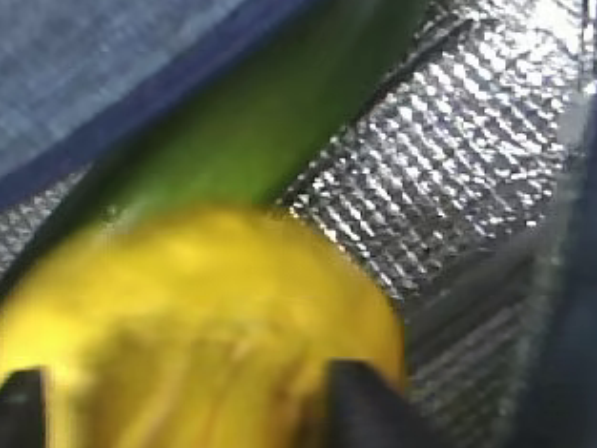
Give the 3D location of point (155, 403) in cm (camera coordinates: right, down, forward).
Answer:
(-1.7, 2.1, 11.0)

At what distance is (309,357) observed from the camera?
122 mm

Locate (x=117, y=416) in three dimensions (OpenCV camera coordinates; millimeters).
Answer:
(-22, 23, 110)

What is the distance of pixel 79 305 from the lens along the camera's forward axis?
0.401 ft

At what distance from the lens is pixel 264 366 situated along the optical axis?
0.116 m

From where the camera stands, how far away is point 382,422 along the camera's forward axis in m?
0.099

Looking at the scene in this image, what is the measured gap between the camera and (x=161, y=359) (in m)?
0.113

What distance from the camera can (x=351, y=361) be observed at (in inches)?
4.66

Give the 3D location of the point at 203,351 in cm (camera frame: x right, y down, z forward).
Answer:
(-1.2, 1.6, 11.4)

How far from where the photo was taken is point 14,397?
0.333 feet

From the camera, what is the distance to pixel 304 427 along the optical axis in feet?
0.391

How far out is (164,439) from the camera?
0.108m
